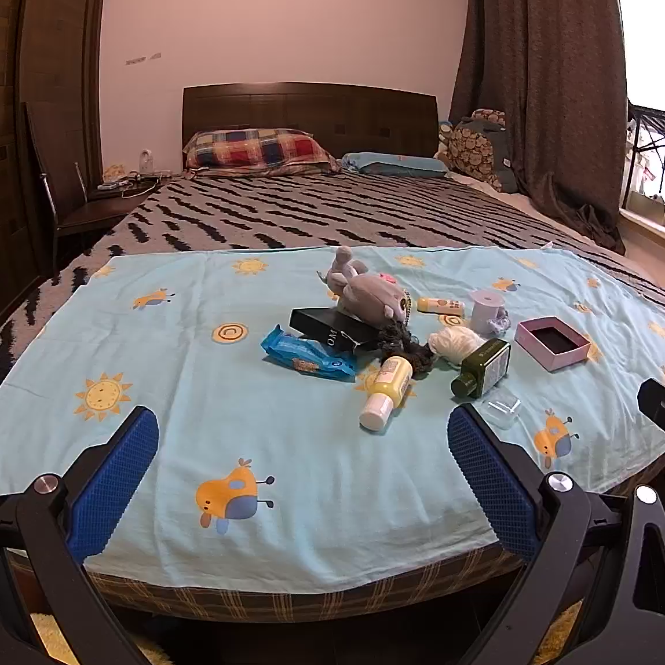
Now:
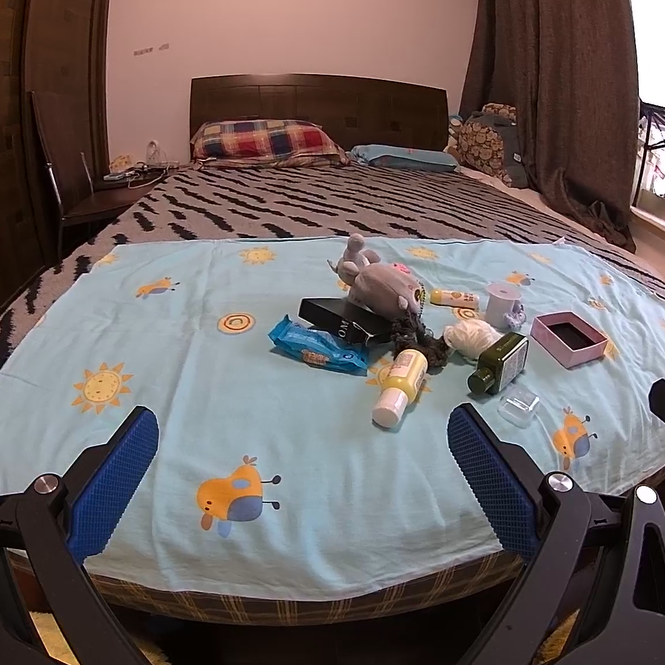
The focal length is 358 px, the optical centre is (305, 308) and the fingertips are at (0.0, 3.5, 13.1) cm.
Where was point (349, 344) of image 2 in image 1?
[338, 352]
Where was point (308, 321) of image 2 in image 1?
[298, 331]
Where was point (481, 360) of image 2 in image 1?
[464, 365]
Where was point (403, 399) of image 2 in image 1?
[389, 404]
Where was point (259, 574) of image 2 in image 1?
[254, 569]
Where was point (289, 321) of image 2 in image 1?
[280, 331]
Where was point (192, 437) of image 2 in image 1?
[189, 441]
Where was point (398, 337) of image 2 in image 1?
[385, 345]
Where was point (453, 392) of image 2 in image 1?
[437, 396]
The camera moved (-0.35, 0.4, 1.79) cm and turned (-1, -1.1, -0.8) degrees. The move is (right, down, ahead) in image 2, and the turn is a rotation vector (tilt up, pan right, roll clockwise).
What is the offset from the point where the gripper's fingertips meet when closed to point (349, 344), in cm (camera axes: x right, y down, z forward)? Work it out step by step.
Same point in image 1: (338, 352)
Lens distortion: small
Corrected for the turn = (338, 352) rotated by (1, 1.1, 0.8) degrees = (344, 346)
Shift in x = 344 - 349 = -5 px, too small to triangulate
Estimated depth ≈ 35.1 cm
Right of the camera = (x - centre x) × depth / focal length = (349 - 305) × 35.1 / 358 = 4.3 cm
Down from the camera = (y - centre y) × depth / focal length = (344 - 308) × 35.1 / 358 = 3.5 cm
Offset = (right, down, depth) - fingertips = (4.3, 3.5, 35.1) - (0.0, 3.5, 13.1) = (4.3, 0.0, 22.0) cm
Is that point where the fingertips would close? no
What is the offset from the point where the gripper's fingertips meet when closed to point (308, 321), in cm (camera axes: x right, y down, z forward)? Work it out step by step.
Same point in image 1: (298, 331)
Lens distortion: small
Corrected for the turn = (298, 331) rotated by (1, 1.1, 0.8) degrees = (305, 325)
Shift in y = 325 - 321 = 4 px, too small to triangulate
Estimated depth ≈ 37.4 cm
Right of the camera = (x - centre x) × depth / focal length = (308 - 305) × 37.4 / 358 = 0.3 cm
Down from the camera = (y - centre y) × depth / focal length = (321 - 308) × 37.4 / 358 = 1.4 cm
Offset = (right, down, depth) - fingertips = (0.3, 1.4, 37.4) - (0.0, 3.5, 13.1) = (0.3, -2.1, 24.3) cm
Is that point where the fingertips would close? no
